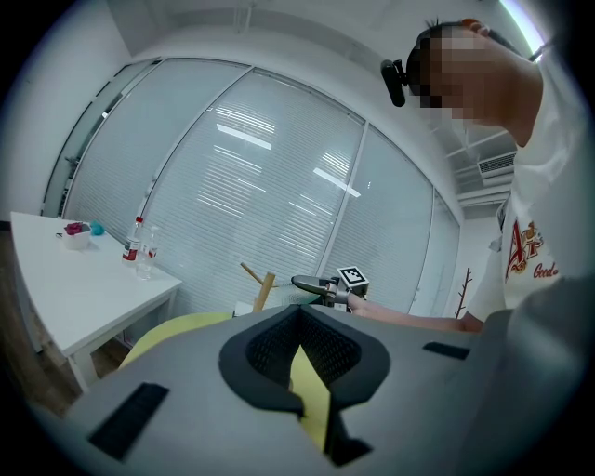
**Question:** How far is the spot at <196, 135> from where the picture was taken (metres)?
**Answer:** 0.625 metres.

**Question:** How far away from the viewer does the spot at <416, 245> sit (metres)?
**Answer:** 1.053 metres.

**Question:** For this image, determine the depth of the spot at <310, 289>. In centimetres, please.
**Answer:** 30.3 centimetres.

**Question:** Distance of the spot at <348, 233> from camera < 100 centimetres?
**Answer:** Yes.

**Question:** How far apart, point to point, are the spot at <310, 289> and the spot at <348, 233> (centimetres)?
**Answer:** 64.8 centimetres.

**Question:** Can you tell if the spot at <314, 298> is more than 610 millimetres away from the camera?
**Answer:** No.

